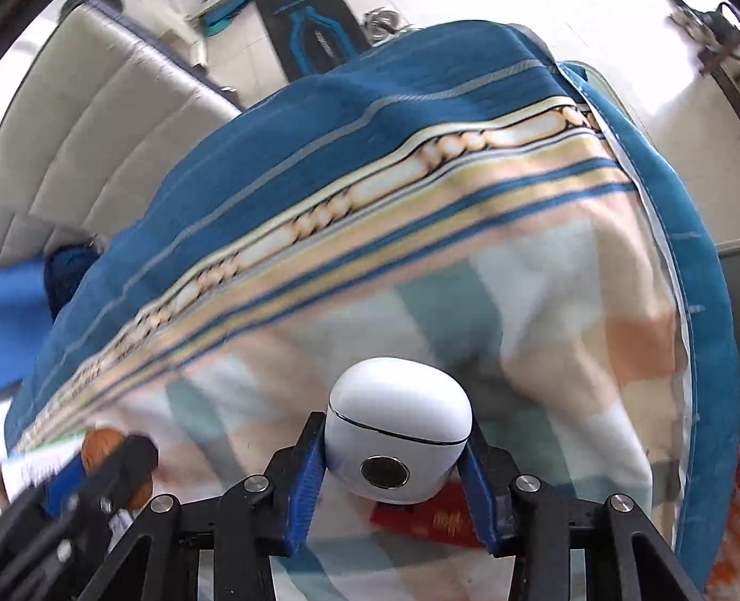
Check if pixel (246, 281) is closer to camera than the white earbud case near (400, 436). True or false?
false
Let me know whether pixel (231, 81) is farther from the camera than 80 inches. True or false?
false
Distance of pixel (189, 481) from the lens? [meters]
around 0.136 meters
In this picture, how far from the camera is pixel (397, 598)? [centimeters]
around 11.3 centimeters
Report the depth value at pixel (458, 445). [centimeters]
around 8.3 centimeters
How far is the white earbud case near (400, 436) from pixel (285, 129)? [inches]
around 4.3 inches
